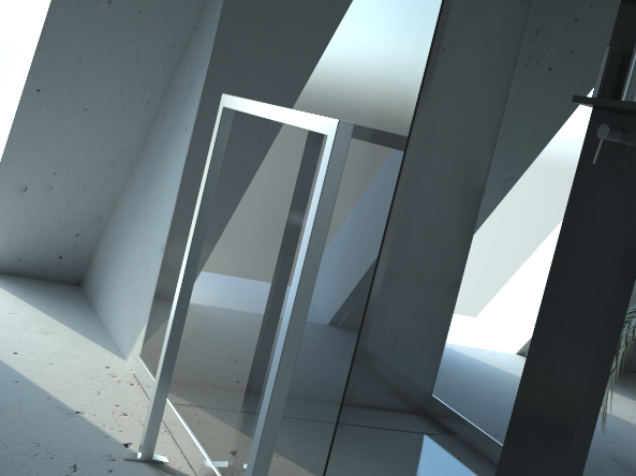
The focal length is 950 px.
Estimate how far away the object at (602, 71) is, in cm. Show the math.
Edge pixels: (608, 45), (598, 98)
True size ~ 14.3 cm
Size in pixels = sqrt((608 - 598)**2 + (98 - 45)**2) = 54 px
Distance = focal length * true size / size in pixels = 950 * 14.3 / 54 = 251.6 cm
